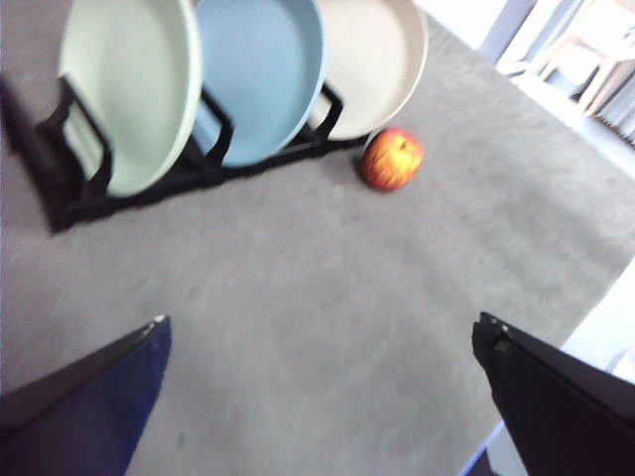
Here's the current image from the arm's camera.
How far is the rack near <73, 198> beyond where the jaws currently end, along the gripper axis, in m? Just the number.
0.265
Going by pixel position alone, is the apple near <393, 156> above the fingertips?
yes
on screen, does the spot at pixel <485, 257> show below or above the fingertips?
above
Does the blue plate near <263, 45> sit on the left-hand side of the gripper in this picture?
yes
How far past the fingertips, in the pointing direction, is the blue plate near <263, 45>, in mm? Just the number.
399
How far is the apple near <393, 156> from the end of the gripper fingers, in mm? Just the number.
426
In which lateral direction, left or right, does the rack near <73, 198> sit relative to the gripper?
left
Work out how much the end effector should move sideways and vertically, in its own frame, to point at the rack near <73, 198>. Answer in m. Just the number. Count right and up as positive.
(-0.218, -0.033)
